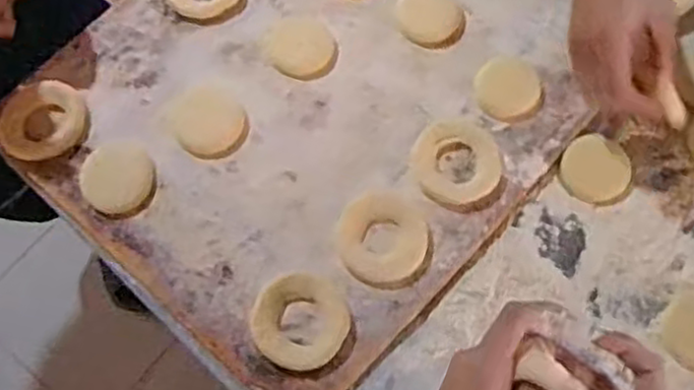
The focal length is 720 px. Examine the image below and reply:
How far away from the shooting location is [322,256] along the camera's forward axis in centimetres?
63.7

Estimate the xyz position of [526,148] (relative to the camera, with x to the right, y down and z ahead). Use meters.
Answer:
(0.165, -0.043, 0.654)

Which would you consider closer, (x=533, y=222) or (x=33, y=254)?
(x=533, y=222)

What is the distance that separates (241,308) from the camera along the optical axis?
630 mm

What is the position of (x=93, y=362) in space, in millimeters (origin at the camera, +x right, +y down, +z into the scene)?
(-583, 389, 1709)

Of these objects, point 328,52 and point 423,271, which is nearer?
point 423,271

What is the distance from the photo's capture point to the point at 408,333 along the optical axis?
60.9 cm

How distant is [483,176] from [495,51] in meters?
0.131

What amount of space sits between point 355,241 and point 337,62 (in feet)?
0.606

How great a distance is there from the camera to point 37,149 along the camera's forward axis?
70.2 cm

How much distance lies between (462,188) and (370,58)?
163mm

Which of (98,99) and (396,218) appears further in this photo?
(98,99)

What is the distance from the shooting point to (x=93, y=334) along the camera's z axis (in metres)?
1.717

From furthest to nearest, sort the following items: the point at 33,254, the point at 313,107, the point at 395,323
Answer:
the point at 33,254
the point at 313,107
the point at 395,323

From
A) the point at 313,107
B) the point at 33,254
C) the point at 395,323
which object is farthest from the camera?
the point at 33,254

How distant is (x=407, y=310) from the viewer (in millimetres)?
612

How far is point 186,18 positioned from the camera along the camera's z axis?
74.6 cm

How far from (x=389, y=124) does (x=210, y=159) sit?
169 millimetres

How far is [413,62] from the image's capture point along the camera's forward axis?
70.2 cm

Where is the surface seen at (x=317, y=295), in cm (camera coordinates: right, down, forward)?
(-2.5, 8.6, 62.0)

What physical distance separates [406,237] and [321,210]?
81mm

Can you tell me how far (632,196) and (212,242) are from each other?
1.245ft

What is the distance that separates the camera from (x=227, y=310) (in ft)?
2.061
